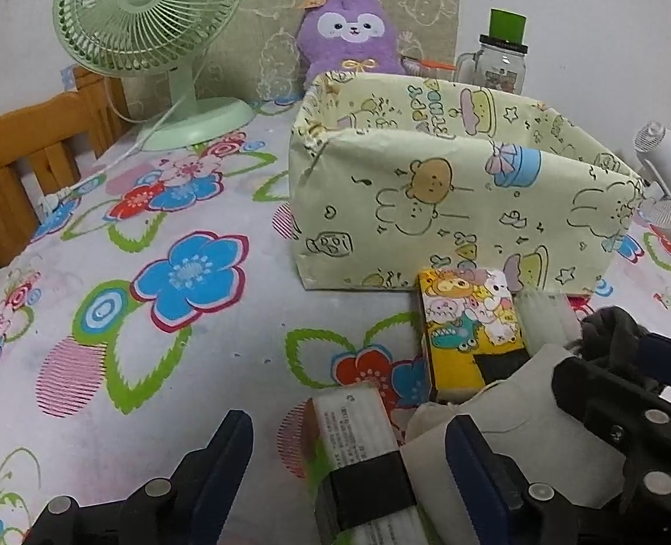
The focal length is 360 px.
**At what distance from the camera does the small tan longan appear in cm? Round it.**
I can't see the small tan longan here.

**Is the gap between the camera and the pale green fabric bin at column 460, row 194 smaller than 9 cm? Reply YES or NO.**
NO

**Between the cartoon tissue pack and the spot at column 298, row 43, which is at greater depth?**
The spot at column 298, row 43, it's more distant.

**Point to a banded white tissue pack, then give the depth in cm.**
column 378, row 500, 8 cm

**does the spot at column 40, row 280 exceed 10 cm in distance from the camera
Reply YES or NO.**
YES

